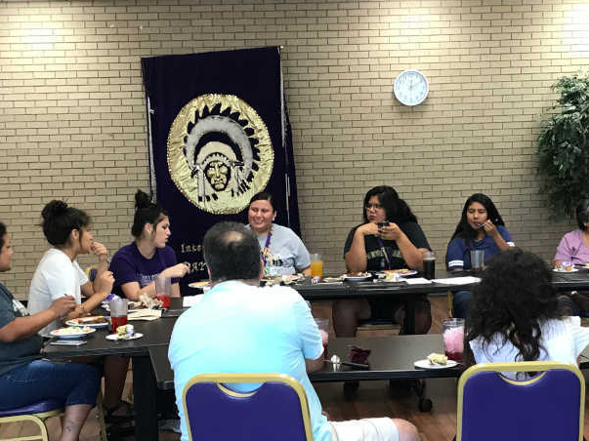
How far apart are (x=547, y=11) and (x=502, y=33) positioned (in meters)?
0.52

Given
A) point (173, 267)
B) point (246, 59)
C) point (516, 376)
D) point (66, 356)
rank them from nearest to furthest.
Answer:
point (516, 376) → point (66, 356) → point (173, 267) → point (246, 59)

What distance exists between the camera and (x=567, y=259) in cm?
725

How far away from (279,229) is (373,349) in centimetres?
292

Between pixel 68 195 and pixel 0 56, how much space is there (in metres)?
1.54

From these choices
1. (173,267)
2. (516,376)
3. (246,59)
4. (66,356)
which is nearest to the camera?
(516,376)

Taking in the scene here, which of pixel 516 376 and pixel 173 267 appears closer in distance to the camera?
pixel 516 376

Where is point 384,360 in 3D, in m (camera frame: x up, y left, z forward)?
(-0.58, -0.37, 4.22)

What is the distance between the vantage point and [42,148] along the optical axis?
1082 cm

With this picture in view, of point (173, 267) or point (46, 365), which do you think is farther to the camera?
point (173, 267)

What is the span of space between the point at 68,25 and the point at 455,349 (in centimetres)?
763

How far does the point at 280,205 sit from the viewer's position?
10.8 metres

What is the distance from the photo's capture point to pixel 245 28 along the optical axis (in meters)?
10.8

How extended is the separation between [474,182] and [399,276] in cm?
443

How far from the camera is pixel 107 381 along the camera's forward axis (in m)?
6.26

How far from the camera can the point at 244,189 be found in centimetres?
1082

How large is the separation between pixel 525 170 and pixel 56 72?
5.00m

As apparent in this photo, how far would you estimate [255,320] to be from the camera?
10.9 feet

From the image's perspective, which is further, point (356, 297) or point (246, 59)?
point (246, 59)

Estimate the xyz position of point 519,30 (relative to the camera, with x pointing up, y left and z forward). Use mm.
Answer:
(1995, -2369, 10851)

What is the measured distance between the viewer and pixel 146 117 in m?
10.8

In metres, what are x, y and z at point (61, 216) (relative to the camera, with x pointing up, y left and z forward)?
(0.02, 1.23, 5.53)

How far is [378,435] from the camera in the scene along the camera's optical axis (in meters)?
3.52
